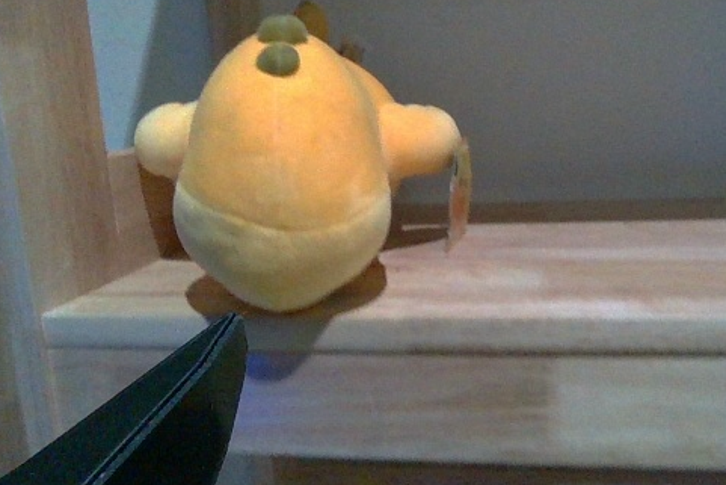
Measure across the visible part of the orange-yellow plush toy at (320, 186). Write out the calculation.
Actual size ~ 11.6 cm
Edges: (245, 39), (362, 269)
Size in the image = sqrt((362 - 245)**2 + (269 - 39)**2) = 258 px
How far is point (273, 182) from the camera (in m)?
0.240
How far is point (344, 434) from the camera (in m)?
0.280
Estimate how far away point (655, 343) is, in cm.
25.7
